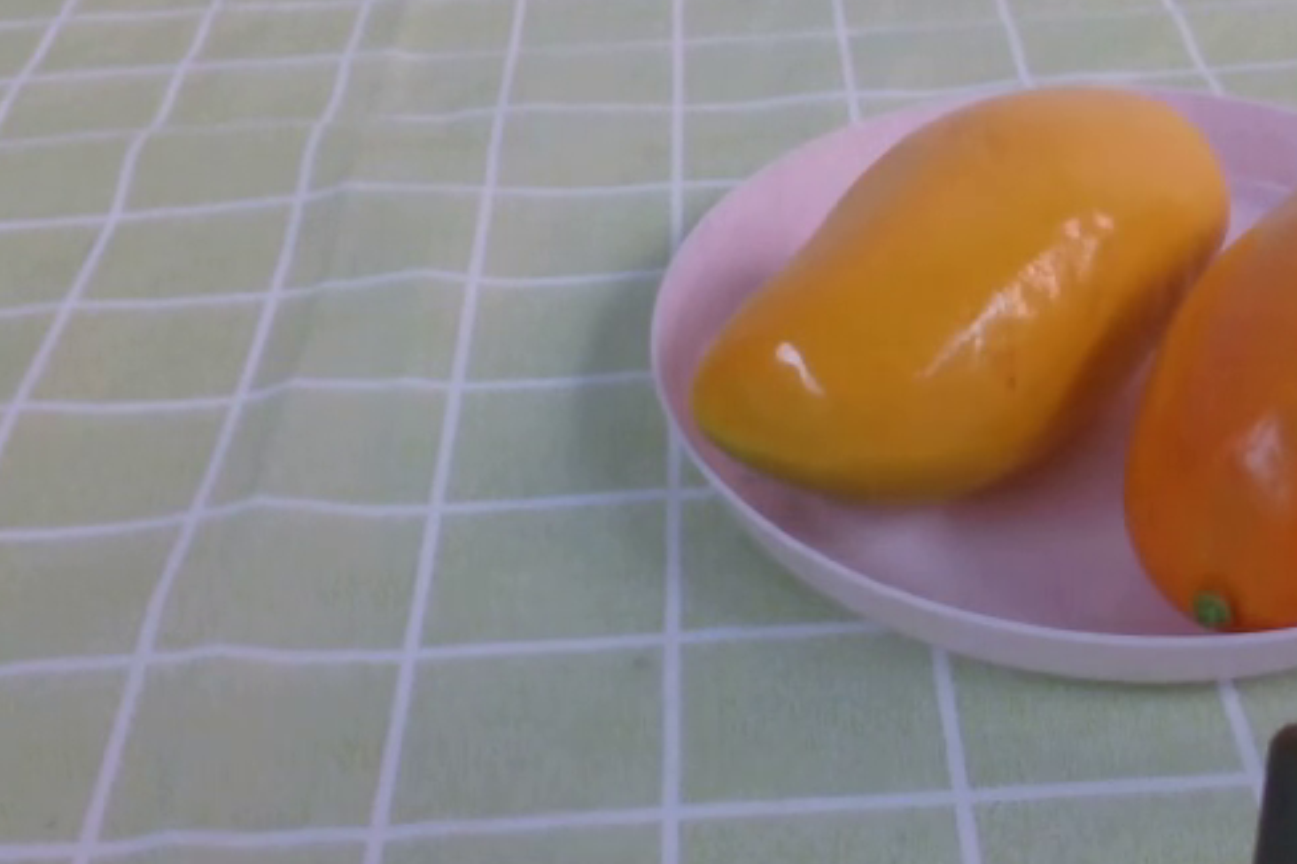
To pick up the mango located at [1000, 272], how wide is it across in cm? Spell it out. six centimetres
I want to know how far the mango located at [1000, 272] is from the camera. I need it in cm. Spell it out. twenty-eight centimetres
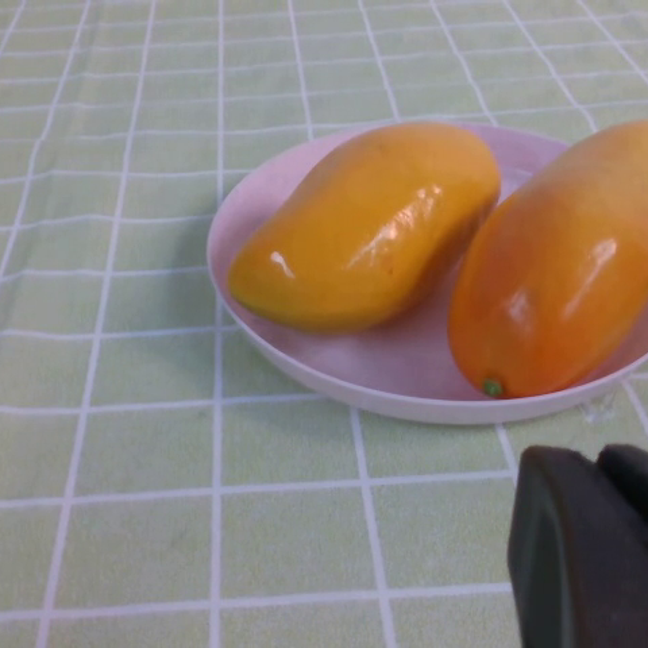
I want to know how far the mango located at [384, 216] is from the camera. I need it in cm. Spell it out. twenty-eight centimetres
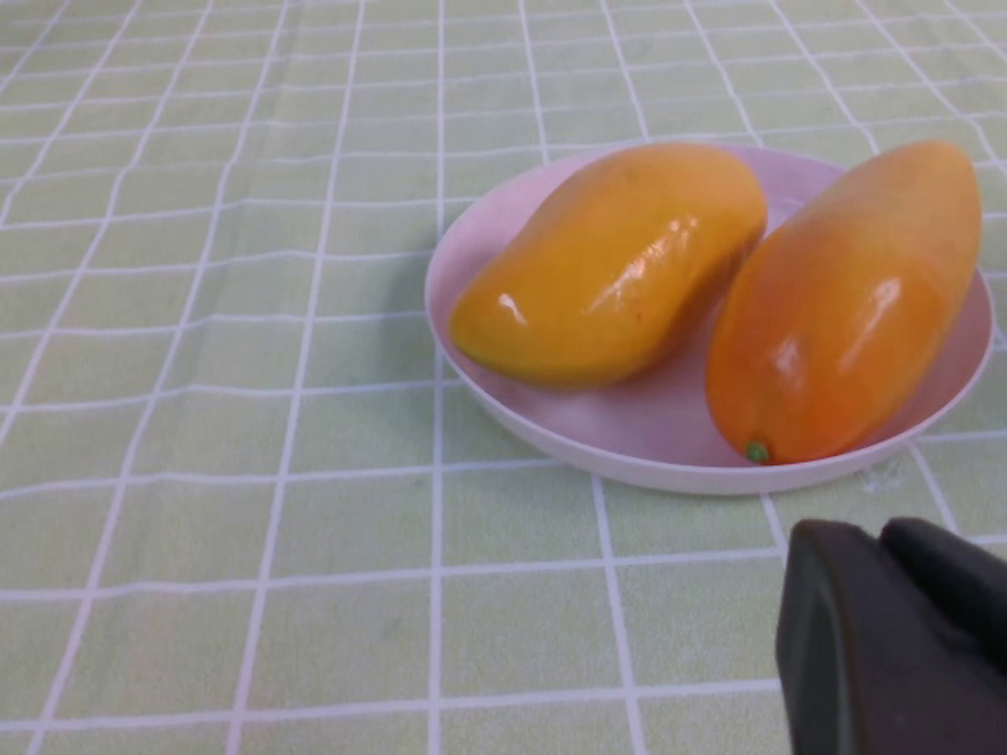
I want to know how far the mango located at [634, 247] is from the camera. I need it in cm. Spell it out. twenty-eight centimetres
